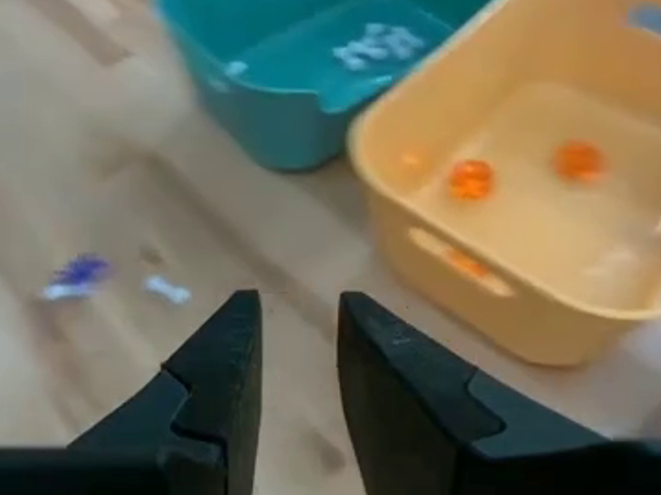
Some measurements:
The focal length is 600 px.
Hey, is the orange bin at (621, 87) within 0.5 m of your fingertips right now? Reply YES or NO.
YES
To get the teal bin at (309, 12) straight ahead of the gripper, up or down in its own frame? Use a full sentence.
To aim directly at the teal bin at (309, 12), the end effector must shift, in its own frame, up.
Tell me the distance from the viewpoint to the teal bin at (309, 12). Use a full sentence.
Relative to the camera, the teal bin at (309, 12) sits at a depth of 0.442 m.
